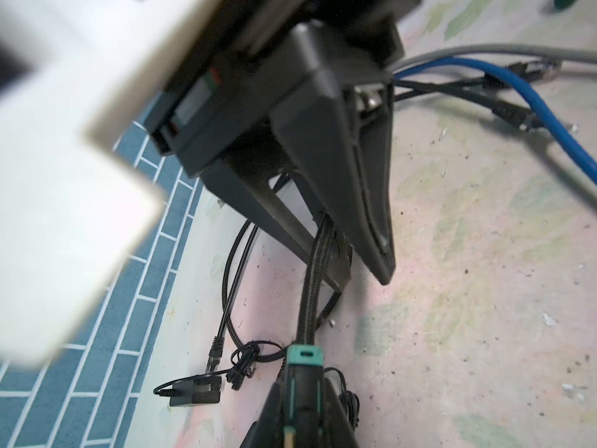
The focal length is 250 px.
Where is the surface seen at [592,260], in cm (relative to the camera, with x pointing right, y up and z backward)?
(15.4, -1.8, -13.0)

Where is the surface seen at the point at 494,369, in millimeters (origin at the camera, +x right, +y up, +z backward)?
(111, -77, -135)

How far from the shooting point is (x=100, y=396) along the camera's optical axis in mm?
393

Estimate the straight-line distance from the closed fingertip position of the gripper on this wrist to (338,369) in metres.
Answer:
0.122

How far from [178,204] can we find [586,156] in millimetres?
602

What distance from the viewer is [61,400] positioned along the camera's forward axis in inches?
14.15

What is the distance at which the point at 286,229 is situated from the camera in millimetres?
107

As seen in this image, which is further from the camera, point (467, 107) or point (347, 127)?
point (467, 107)

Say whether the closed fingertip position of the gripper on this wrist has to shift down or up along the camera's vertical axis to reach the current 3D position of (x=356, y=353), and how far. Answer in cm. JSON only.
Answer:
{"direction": "down", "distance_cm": 3.8}

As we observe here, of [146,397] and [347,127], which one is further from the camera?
[146,397]

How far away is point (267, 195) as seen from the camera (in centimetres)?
10.3

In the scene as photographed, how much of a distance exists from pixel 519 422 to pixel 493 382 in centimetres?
1.8

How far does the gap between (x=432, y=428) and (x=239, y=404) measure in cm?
18.9

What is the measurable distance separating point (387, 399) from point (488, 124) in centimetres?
20.6

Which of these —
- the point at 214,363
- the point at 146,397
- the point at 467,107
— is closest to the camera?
the point at 467,107

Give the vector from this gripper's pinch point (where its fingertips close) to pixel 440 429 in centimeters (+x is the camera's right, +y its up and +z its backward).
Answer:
(8.5, -5.5, -4.9)

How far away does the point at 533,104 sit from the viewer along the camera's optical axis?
16.6 cm

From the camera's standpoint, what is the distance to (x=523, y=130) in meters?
0.180

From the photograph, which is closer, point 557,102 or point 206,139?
point 206,139

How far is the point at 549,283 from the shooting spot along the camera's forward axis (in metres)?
0.137

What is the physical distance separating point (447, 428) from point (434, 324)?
55 mm

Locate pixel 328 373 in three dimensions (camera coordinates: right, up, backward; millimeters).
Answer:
(25, -116, -199)

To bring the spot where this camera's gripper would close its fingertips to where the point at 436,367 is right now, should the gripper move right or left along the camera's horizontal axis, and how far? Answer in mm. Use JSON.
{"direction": "right", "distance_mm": 89}

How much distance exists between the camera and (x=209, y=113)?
0.087m

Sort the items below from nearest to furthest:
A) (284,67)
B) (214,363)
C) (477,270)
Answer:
(284,67)
(477,270)
(214,363)

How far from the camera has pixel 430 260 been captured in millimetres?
183
